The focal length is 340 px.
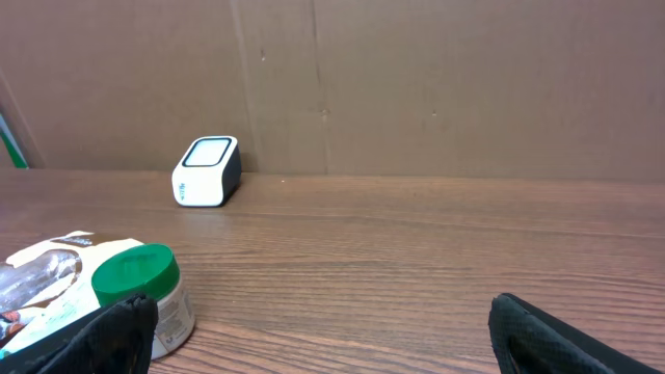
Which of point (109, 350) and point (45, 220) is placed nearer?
point (109, 350)

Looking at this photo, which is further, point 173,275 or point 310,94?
point 310,94

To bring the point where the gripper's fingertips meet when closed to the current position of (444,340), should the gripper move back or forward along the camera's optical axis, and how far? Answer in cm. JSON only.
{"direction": "forward", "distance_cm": 20.3}

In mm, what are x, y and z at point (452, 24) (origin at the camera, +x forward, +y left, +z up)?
(502, -185, 242)

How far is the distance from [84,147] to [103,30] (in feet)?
0.991

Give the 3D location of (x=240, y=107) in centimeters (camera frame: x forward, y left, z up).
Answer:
(64.9, 17.2, 15.0)

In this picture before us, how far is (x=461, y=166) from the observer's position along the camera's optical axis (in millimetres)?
593

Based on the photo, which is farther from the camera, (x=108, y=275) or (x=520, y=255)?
(x=520, y=255)

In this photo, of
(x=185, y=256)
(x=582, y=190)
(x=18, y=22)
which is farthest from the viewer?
(x=18, y=22)

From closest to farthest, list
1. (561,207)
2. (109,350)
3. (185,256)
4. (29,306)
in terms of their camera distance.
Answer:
(109,350) → (29,306) → (185,256) → (561,207)

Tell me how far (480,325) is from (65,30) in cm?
89.4

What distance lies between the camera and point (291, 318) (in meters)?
0.335

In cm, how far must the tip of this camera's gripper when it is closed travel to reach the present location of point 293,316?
26.4

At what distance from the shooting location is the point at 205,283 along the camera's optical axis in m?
0.393

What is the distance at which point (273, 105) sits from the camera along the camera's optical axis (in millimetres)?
630

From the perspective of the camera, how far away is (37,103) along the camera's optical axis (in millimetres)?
795

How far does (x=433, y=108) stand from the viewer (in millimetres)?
562

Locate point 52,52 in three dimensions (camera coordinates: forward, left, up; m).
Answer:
(0.717, 0.595, 0.286)

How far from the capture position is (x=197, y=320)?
1.121ft

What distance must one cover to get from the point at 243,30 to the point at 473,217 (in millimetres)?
485

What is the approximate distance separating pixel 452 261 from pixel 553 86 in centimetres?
32.7

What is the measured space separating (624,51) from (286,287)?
1.826ft

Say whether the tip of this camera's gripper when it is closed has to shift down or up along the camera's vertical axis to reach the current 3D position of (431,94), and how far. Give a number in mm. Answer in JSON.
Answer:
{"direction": "up", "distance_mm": 185}

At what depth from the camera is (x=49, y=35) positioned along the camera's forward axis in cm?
70.0

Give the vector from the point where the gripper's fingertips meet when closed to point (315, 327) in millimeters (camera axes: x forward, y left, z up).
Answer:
(227, 13, -101)

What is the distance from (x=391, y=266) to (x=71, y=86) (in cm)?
80.1

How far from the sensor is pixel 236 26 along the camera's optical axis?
0.584 m
